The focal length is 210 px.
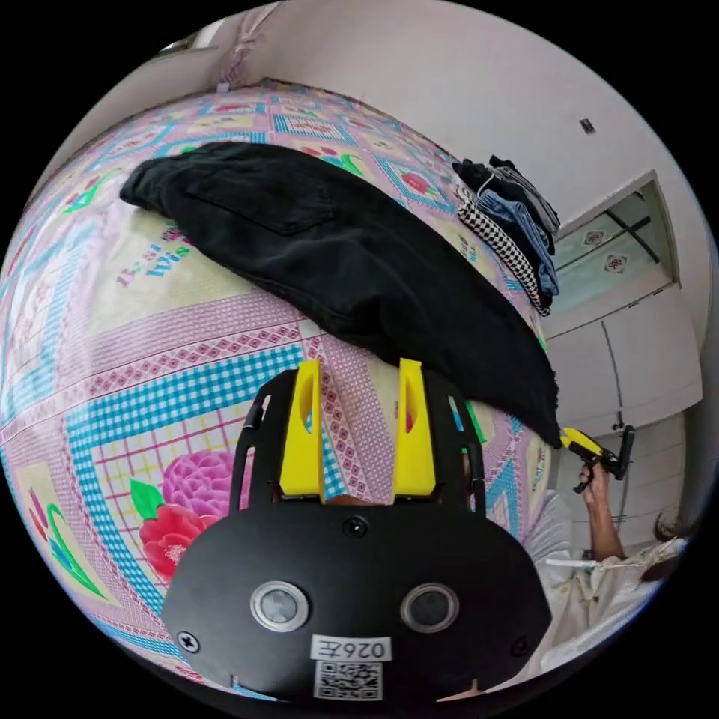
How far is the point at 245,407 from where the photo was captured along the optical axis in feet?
0.494

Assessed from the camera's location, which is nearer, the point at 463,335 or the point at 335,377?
the point at 335,377

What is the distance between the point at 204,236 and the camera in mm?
160

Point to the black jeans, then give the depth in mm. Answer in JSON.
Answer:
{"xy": [338, 261], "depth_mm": 210}

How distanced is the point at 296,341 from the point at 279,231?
0.450 ft

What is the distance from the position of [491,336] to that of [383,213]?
11.53 inches

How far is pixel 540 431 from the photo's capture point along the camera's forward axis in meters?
0.406

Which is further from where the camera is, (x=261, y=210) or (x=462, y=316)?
(x=462, y=316)

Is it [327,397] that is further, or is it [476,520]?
[327,397]

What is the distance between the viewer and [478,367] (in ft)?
1.002

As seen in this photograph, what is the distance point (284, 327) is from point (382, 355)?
0.107 m

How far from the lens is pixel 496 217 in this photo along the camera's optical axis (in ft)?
1.735

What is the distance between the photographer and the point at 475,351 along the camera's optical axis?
0.314 meters

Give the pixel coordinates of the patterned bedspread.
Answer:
(151, 389)

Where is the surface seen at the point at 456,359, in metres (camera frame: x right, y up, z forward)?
(0.135, 0.010, 0.284)

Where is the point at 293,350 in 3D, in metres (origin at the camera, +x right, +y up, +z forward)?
(-0.062, 0.014, 0.186)

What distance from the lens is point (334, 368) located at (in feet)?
0.663

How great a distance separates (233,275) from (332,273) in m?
0.101

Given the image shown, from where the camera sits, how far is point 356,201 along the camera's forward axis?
0.890 ft
